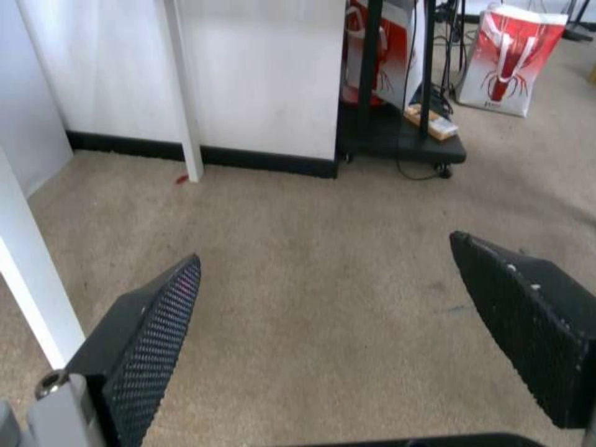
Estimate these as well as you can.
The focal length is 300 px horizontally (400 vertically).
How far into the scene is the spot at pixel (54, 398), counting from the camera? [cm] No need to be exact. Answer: 6
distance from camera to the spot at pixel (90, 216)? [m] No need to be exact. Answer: 0.80
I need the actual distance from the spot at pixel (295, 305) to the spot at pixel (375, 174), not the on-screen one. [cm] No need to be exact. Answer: 49
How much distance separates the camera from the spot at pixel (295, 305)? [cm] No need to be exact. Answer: 65
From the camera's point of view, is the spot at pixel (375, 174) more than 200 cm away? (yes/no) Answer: No
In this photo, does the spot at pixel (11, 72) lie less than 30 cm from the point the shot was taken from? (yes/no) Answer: No
